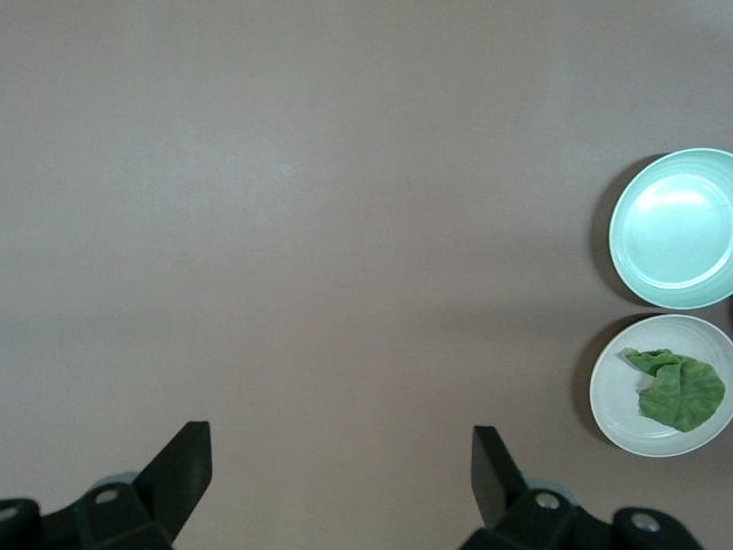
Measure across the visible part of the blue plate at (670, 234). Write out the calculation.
Real span: about 19.3 cm
Edge pixels: (671, 154), (671, 307)
Span in pixels = 307 - 154 = 153 px
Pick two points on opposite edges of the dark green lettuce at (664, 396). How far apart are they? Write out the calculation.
Real span: about 9.5 cm
Edge pixels: (656, 420), (681, 355)
Span in pixels = sqrt((681 - 656)^2 + (420 - 355)^2) = 70 px
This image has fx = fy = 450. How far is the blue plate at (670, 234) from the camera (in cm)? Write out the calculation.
Distance = focal length * real span / span in pixels = 450 * 19.3 / 153 = 56.8 cm
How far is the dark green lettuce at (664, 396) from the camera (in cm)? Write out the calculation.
Distance = focal length * real span / span in pixels = 450 * 9.5 / 70 = 61.1 cm
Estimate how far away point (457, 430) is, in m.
0.62
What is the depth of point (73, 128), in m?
0.56
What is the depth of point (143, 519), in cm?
9.3
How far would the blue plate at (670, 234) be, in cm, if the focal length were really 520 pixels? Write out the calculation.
Distance = focal length * real span / span in pixels = 520 * 19.3 / 153 = 65.6 cm
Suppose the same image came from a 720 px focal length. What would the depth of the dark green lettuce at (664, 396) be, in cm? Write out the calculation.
Distance = focal length * real span / span in pixels = 720 * 9.5 / 70 = 97.7 cm
